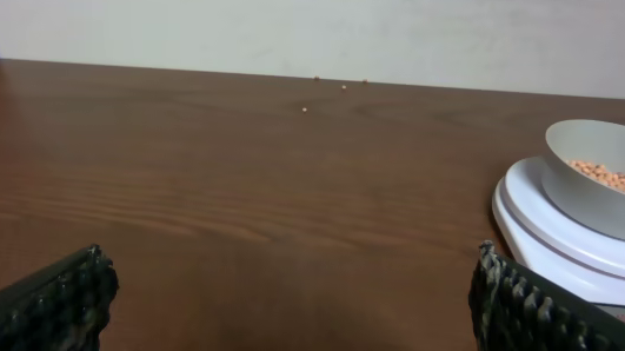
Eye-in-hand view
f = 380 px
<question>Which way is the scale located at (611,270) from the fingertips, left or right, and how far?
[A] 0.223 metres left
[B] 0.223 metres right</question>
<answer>B</answer>
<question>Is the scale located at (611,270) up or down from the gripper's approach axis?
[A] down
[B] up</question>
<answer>A</answer>
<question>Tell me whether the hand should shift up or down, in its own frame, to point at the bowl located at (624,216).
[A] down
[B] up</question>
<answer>A</answer>
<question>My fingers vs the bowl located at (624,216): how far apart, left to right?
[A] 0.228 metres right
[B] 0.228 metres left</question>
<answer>A</answer>
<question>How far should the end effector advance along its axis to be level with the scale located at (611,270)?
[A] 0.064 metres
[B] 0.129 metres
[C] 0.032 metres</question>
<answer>B</answer>
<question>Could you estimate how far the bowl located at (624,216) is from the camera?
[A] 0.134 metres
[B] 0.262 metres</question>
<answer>B</answer>
